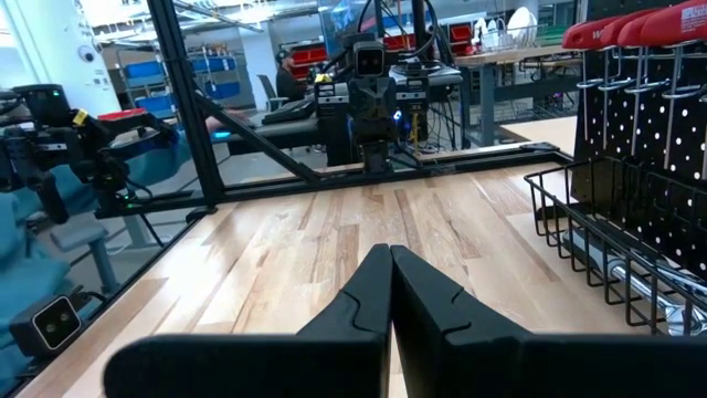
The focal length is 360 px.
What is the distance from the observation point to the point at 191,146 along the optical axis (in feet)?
2.365

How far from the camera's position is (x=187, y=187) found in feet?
2.742

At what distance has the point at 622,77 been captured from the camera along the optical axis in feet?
1.265

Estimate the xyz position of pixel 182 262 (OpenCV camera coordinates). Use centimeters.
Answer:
(-24.9, 8.8, 50.5)

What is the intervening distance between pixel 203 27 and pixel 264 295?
12.954 feet

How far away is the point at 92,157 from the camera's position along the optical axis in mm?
732

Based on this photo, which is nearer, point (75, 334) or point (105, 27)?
point (75, 334)

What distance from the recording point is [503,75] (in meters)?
2.731

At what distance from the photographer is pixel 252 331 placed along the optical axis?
13.91 inches

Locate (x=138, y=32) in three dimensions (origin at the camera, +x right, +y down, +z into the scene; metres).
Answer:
(-2.236, -1.714, 3.607)

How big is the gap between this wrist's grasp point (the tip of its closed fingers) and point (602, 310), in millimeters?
299

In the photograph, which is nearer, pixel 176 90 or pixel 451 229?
pixel 451 229

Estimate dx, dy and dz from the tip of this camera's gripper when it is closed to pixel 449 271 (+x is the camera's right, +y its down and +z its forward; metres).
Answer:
(0.091, 0.060, 0.289)

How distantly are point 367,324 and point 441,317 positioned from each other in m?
0.014

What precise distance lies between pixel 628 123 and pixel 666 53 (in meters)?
0.079

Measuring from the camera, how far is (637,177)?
38.0 cm

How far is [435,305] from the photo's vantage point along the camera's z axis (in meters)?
0.068

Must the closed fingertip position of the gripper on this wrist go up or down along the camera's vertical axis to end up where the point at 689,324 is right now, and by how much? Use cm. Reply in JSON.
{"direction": "down", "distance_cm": 6.7}

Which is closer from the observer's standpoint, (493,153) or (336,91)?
(336,91)

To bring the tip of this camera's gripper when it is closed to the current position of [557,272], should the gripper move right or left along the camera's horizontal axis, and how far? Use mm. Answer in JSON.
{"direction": "right", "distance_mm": 196}

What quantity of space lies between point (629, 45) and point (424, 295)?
14.07 inches

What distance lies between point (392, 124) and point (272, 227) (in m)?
0.322

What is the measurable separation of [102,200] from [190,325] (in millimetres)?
568

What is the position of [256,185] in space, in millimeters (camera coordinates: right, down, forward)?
(-218, -33, 772)

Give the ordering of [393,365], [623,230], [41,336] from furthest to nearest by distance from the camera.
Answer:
[623,230] → [41,336] → [393,365]

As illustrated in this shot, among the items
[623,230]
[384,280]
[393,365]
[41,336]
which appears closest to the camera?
[384,280]

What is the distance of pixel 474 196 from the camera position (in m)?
0.569
